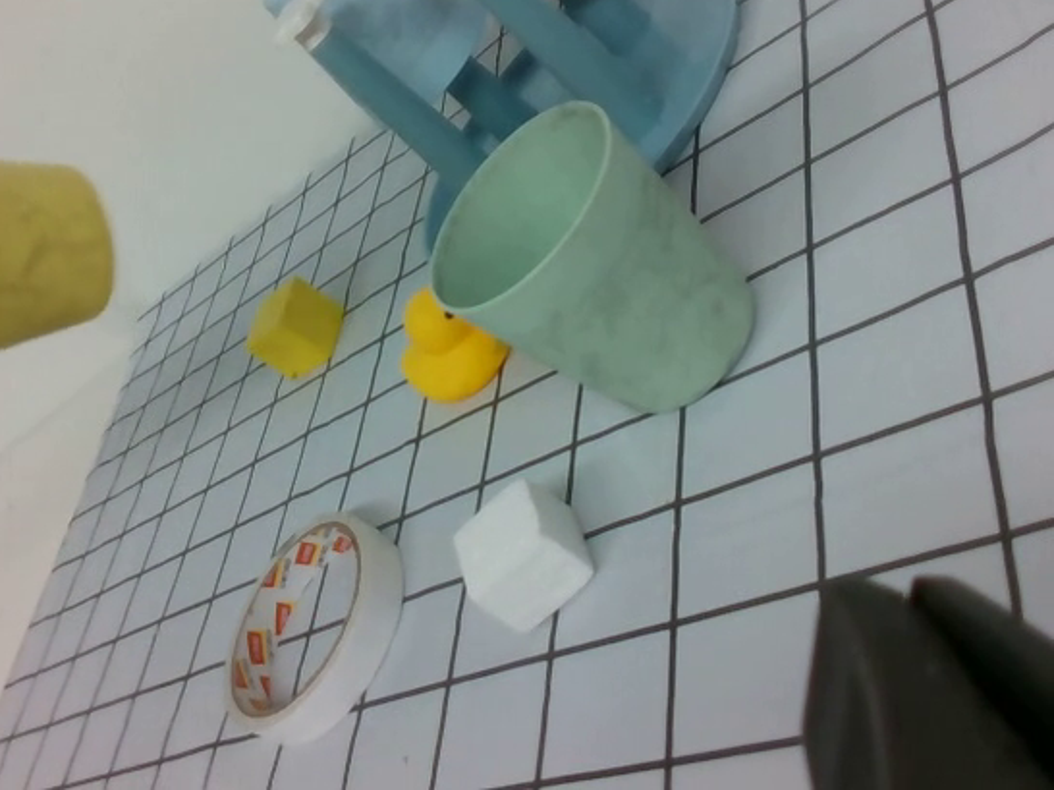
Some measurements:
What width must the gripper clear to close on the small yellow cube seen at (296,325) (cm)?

approx. 4.2 centimetres

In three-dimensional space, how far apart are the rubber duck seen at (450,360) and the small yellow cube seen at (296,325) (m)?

approx. 0.137 metres

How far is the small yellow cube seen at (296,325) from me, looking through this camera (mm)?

approx. 560 millimetres

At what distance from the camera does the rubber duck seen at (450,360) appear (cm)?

approx. 44.4 centimetres

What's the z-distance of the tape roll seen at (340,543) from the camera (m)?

approx. 0.458 metres

